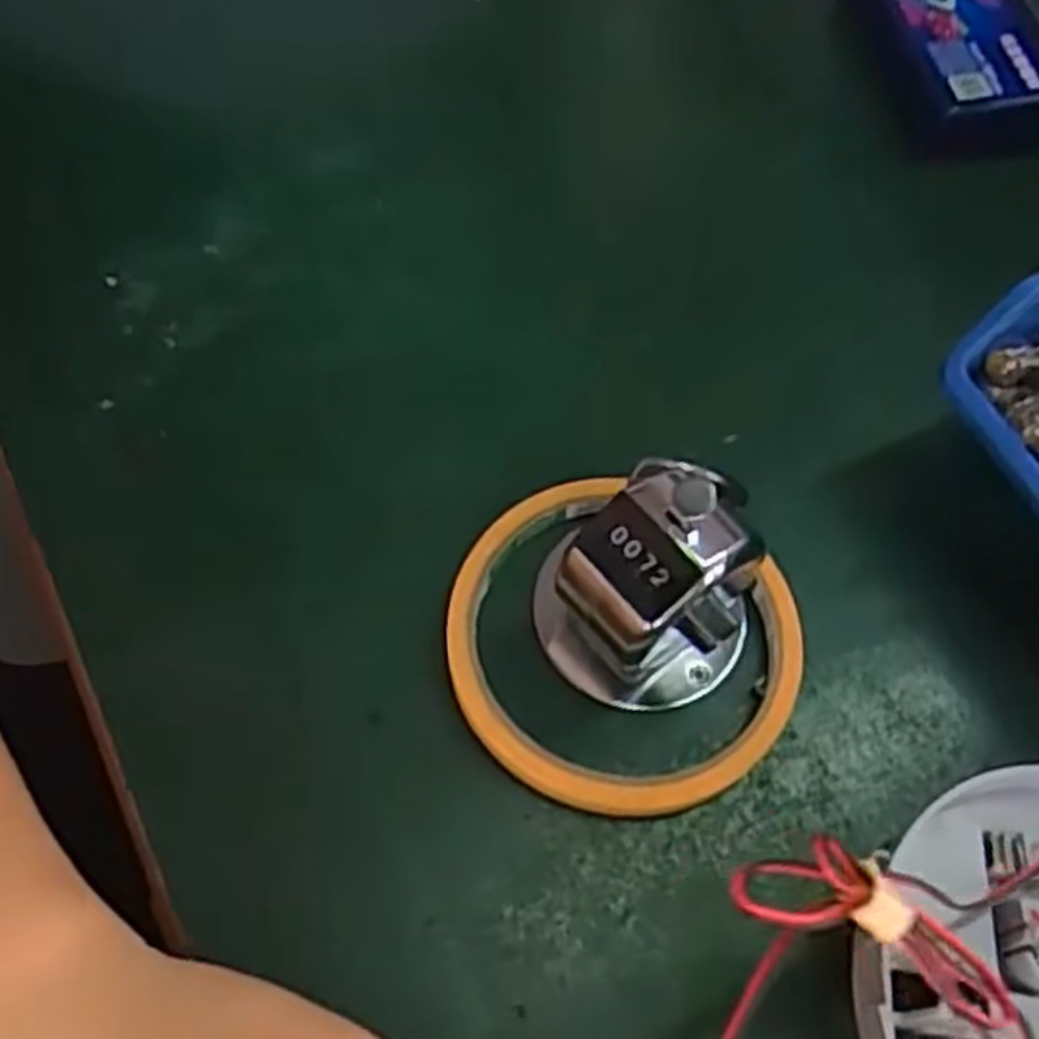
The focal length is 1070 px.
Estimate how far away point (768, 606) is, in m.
0.27
